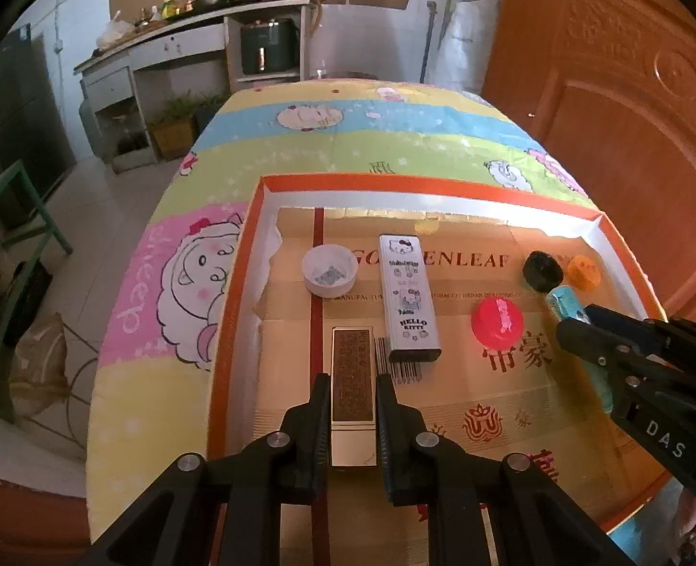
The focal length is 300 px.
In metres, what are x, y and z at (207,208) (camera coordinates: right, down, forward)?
(-0.114, -0.062, 0.217)

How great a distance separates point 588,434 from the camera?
0.354ft

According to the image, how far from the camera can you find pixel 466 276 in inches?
6.97

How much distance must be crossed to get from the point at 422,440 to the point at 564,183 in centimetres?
37.3

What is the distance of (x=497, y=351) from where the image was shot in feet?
0.475

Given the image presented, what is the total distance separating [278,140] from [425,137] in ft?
0.543

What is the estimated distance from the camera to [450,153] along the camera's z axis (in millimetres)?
287

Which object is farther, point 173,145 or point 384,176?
point 173,145

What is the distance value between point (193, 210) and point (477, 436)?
252 mm

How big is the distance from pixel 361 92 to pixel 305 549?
1.745 ft

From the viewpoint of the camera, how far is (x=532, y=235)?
0.684 ft

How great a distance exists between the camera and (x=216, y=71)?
1.157 metres

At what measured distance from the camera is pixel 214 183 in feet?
0.788

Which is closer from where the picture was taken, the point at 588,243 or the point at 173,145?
the point at 588,243

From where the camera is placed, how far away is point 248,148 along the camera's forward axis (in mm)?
282

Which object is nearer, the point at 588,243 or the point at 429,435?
the point at 429,435

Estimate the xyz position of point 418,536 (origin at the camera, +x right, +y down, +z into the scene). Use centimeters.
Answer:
(2.7, 9.9, 8.2)
